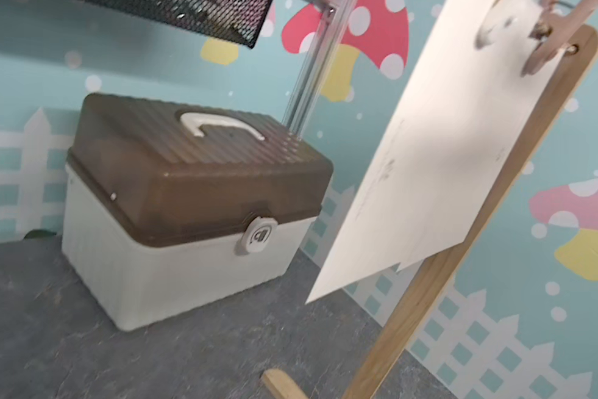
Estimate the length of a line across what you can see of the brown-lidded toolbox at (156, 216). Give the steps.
Physical size ≈ 32.7 cm
Edge pixels: (66, 205), (304, 236)
Size in the image = √((304 − 66)² + (236 − 205)²) = 240 px
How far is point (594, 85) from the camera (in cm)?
55.6
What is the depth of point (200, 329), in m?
0.554
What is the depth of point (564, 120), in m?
0.583
